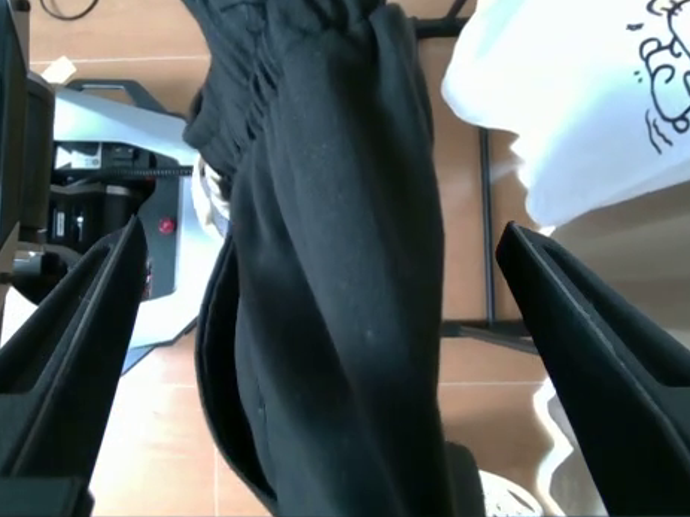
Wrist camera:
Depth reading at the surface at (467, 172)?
122.2 centimeters

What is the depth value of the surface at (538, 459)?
122.2 centimeters

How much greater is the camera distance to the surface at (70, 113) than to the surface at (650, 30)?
35.1 centimeters

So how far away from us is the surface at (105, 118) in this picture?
92.4 centimeters

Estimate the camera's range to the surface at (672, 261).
89.0 centimeters

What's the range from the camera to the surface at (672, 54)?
56.4 centimeters

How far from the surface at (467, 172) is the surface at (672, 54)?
66.1 centimeters

